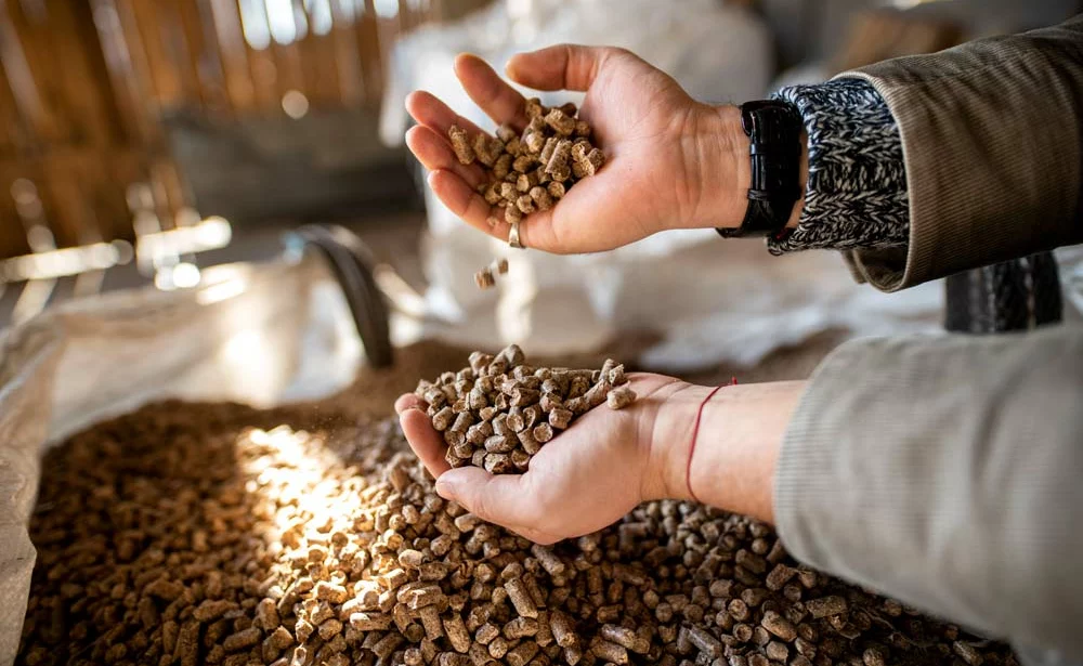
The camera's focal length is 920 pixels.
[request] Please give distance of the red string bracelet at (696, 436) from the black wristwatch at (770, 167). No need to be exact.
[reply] 0.15 meters
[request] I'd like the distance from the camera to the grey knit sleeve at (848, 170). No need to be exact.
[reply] 0.47 meters
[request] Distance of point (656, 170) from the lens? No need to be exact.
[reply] 0.50 meters
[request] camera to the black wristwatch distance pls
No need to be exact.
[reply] 0.48 meters
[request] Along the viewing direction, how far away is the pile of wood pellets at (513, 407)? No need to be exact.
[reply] 0.46 meters
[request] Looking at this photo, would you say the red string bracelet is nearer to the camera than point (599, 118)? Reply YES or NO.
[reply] YES
